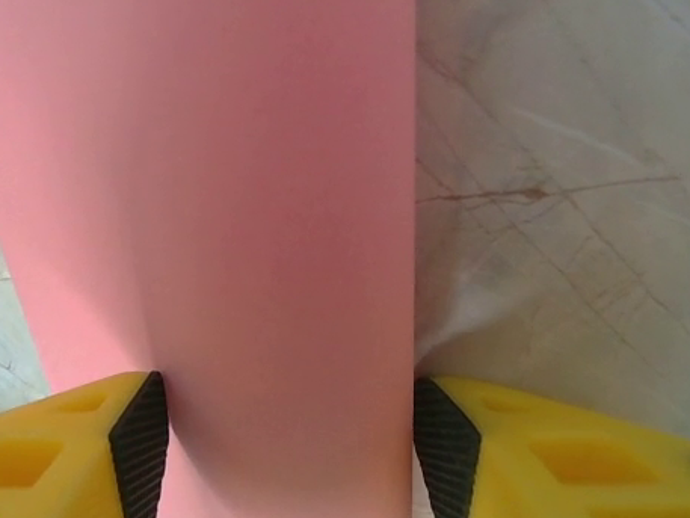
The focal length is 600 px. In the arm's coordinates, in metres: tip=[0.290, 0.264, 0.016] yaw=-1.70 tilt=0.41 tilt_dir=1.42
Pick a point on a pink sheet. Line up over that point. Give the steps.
Pink sheet: pixel (160, 5)
Going straight down, the gripper lands at: (295, 401)
Error right in the image: about -0.017 m
Error up in the image: about 0.059 m
Image right, in the arm's axes = (cos(yaw), sin(yaw)) = (cos(-1.70), sin(-1.70)) = (-0.129, -0.992)
Image up, in the arm's axes = (-sin(yaw), cos(yaw)) = (0.992, -0.129)
Move = error right * image right + error up * image up = -0.017 * (-0.129, -0.992) + 0.059 * (0.992, -0.129) = (0.061, 0.009) m
Target = tip + move = (0.290, 0.264) + (0.061, 0.009) = (0.351, 0.273) m
Distance to move = sqrt(0.061^2 + 0.009^2) = 0.062 m
Lined up already (within 0.02 m)? 0.062 >= 0.02, so no
